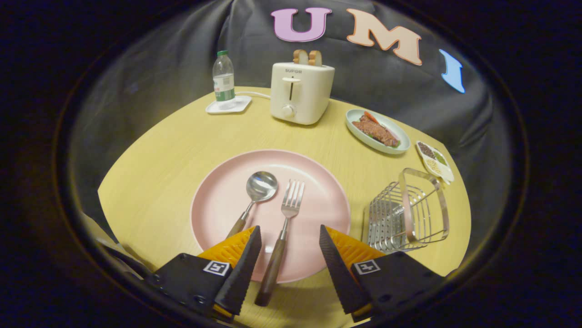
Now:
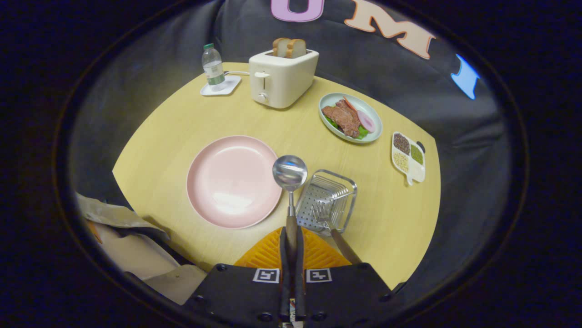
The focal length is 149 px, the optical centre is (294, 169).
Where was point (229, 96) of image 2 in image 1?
[242, 114]
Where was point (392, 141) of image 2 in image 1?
[419, 149]
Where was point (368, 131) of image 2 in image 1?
[400, 141]
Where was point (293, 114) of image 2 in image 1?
[321, 131]
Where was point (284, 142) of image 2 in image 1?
[324, 159]
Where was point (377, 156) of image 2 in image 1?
[414, 163]
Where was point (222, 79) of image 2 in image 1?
[232, 95]
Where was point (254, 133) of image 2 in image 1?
[282, 150]
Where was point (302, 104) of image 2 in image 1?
[327, 121]
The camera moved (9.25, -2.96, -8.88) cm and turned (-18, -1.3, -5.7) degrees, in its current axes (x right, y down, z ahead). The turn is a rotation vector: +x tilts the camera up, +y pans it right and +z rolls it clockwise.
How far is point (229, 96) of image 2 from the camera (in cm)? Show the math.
Match in image 1: (242, 114)
Lens distortion: too large to triangulate
Depth by eye ~ 40.2 cm
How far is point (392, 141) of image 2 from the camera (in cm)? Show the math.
Match in image 1: (419, 149)
Lens distortion: too large to triangulate
Depth by eye ~ 37.0 cm
